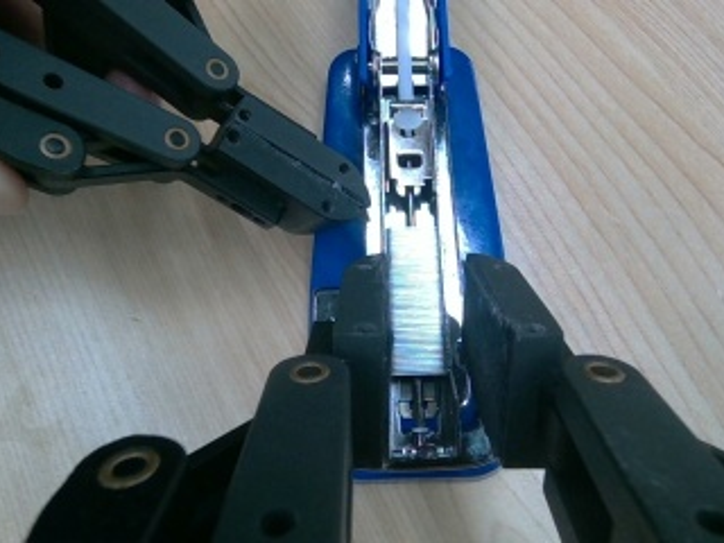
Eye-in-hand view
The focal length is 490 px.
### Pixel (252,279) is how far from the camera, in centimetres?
15.4 centimeters

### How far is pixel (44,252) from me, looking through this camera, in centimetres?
16.0 centimeters

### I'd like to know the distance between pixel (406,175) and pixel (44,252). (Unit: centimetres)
11.8 centimeters

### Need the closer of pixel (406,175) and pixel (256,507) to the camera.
pixel (256,507)

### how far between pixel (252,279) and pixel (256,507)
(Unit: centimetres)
11.1 centimeters

